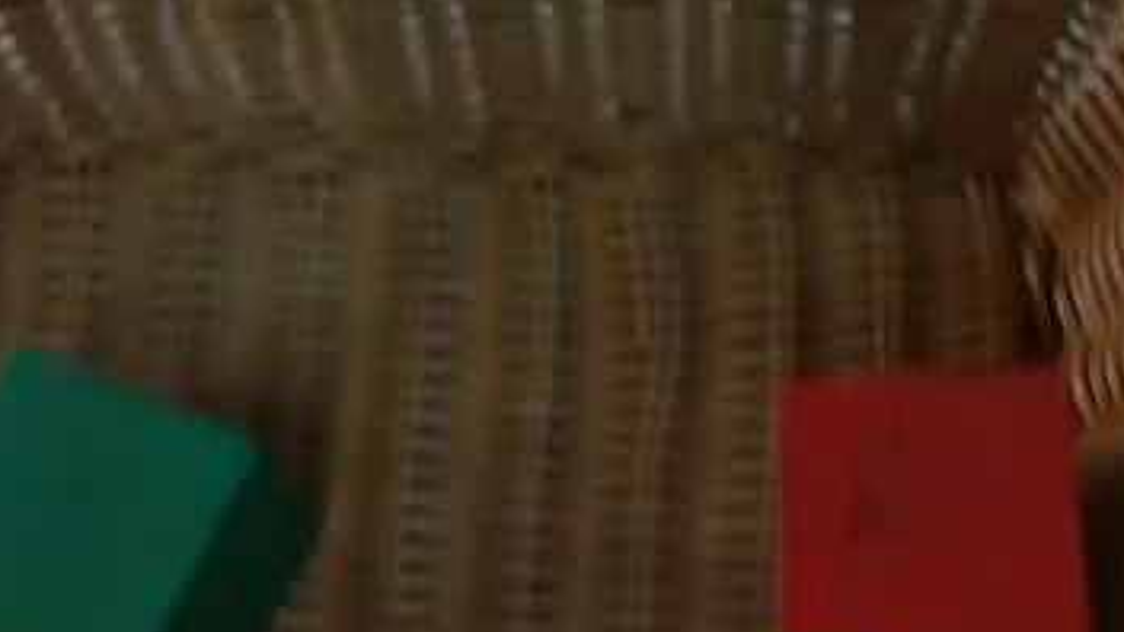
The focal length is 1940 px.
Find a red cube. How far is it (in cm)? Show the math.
Position in the image: (927, 477)
Edge pixels: (780, 542), (1080, 542)
Span in pixels = 1080 - 780 = 300 px
True span ≈ 4.8 cm
Distance from the camera = focal length · true span / span in pixels = 1940 · 4.8 / 300 = 31.0 cm
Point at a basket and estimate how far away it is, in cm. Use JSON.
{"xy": [474, 196], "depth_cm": 40.0}
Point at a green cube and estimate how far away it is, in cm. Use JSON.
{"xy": [113, 541], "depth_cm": 32.5}
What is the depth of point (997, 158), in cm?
38.9
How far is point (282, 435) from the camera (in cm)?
38.4
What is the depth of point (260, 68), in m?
0.39
